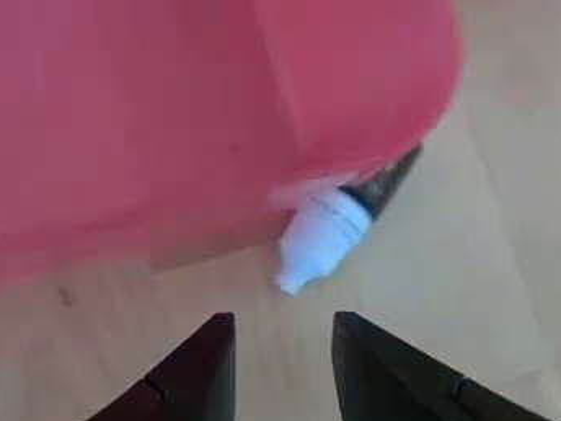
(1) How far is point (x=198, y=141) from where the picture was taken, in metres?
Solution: 0.144 m
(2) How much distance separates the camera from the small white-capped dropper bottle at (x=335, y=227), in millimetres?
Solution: 128 mm
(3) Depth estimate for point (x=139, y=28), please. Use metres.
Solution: 0.148 m
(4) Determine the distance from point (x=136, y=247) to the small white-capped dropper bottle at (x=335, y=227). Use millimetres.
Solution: 51 mm
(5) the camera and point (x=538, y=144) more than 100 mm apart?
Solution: yep
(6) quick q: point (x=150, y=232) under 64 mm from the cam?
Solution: nope
